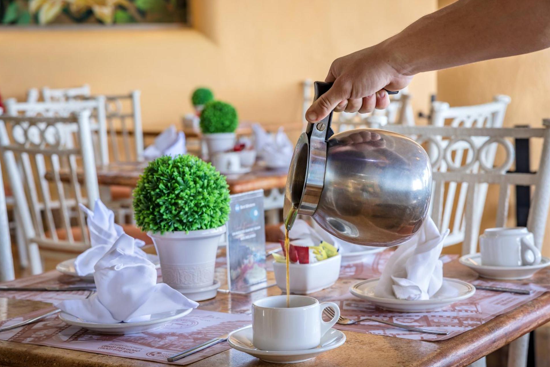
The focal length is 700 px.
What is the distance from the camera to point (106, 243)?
3.90ft

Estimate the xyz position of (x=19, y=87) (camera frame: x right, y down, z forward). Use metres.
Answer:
(-1.52, -0.57, 4.16)

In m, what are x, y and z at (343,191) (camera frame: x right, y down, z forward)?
(0.08, 0.01, 0.82)

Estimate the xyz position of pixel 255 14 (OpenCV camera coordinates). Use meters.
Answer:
(-0.14, -1.20, 4.93)

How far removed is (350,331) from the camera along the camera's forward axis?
2.94 ft

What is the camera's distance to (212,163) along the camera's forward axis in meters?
2.44

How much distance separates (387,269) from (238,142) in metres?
1.76

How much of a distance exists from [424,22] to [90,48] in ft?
12.8

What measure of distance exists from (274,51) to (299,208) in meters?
4.32

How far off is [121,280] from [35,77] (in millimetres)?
3612

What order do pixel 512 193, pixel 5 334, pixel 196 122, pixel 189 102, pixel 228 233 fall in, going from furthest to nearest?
pixel 189 102
pixel 196 122
pixel 512 193
pixel 228 233
pixel 5 334

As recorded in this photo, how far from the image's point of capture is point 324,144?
0.81m

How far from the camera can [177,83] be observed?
15.5 feet

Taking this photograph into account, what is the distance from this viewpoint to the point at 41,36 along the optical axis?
425 centimetres

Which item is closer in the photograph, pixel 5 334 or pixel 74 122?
pixel 5 334

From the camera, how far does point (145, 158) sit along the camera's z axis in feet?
8.66

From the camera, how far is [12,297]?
1136 millimetres

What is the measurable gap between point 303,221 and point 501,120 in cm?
111

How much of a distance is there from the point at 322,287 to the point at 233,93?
3897 mm

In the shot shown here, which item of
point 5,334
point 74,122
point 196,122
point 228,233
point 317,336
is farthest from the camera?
point 196,122

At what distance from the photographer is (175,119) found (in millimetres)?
4756

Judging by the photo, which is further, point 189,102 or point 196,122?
point 189,102
